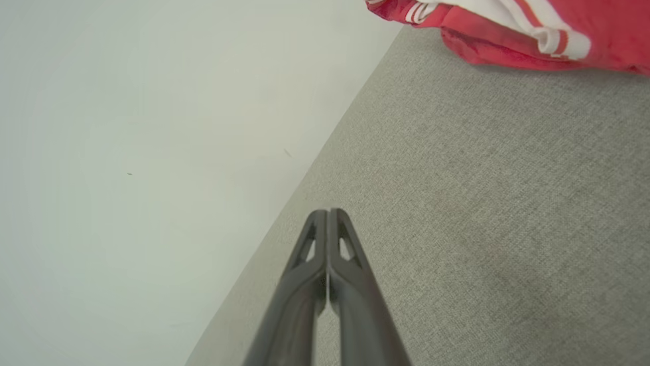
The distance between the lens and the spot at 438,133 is 26.6 centimeters.
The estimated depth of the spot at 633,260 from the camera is 12.3 centimeters.
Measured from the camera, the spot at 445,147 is 25.2 centimeters away.
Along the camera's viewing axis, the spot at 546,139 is 18.1 centimeters out.
